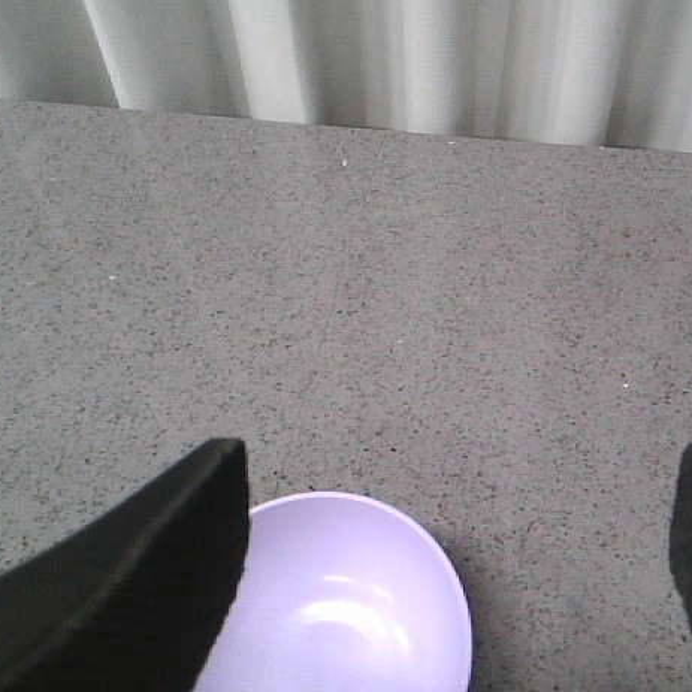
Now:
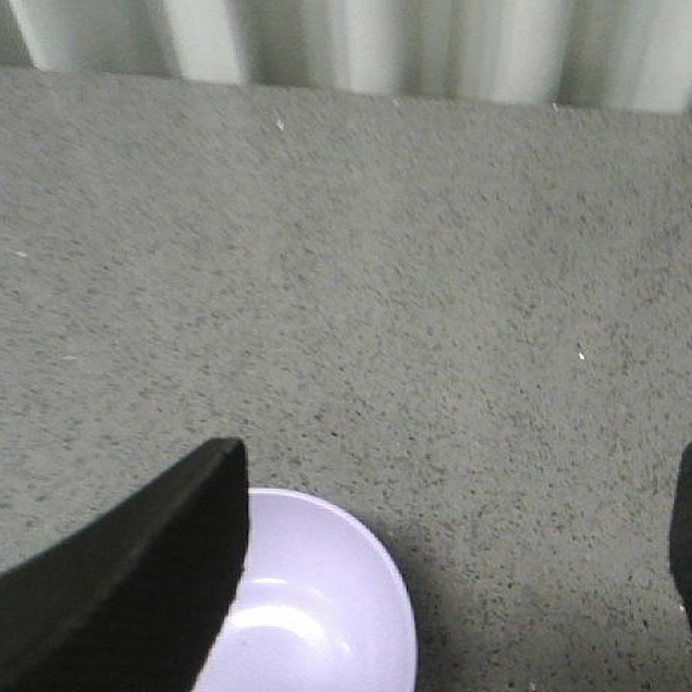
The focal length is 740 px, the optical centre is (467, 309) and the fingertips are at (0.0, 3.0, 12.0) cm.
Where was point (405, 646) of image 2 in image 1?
[461, 645]
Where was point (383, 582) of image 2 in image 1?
[442, 584]
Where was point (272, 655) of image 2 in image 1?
[337, 649]
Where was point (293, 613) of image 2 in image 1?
[357, 610]
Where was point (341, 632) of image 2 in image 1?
[401, 630]
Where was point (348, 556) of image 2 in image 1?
[410, 558]
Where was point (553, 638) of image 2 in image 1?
[596, 648]
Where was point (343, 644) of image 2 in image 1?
[402, 641]
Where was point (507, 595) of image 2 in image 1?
[553, 606]
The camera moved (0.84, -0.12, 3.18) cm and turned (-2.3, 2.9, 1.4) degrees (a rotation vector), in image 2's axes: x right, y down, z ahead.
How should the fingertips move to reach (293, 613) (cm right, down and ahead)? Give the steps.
In image 1: (357, 610)
Lens distortion: small
Corrected for the turn = (357, 610) rotated by (2.3, -2.9, -1.4) degrees = (327, 581)
Parallax in x = 327 - 293 = 34 px
Pixels from centre = 327 - 467 = -140 px
Depth = (focal length × move right - pixels from centre × move ahead) / parallax = (740 × 0.84 - (-140) × 3.18) / 34 = (621.6 - (-445.2)) / 34 = 1066.8 / 34 = 31.4 cm
Right of the camera ≈ -7.3 cm
Down from the camera ≈ 12.8 cm
From the fingertips = (right, down, depth) - fingertips = (-7.3, 12.8, 31.4) - (0.0, 3.0, 12.0) = (-7.3, 9.8, 19.4) cm
Between the fingers? no
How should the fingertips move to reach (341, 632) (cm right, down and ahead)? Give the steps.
In image 1: (401, 630)
Lens distortion: small
Corrected for the turn = (401, 630) rotated by (2.3, -2.9, -1.4) degrees = (372, 599)
Parallax in y = 599 - 632 = -33 px
Pixels from centre = 599 - 309 = 290 px
Depth = (focal length × move down - pixels from centre × move ahead) / parallax = (740 × (-0.12) - 290 × 3.18) / (-33) = (-88.8 - 922.2) / (-33) = -1011 / (-33) = 30.6 cm
Right of the camera = (x - centre x) × depth / focal length = (341 - 467) × 30.6 / 740 = -5.2 cm
Down from the camera = (y - centre y) × depth / focal length = (632 - 309) × 30.6 / 740 = 13.4 cm
From the fingertips = (right, down, depth) - fingertips = (-5.2, 13.4, 30.6) - (0.0, 3.0, 12.0) = (-5.2, 10.4, 18.6) cm
Between the fingers? no
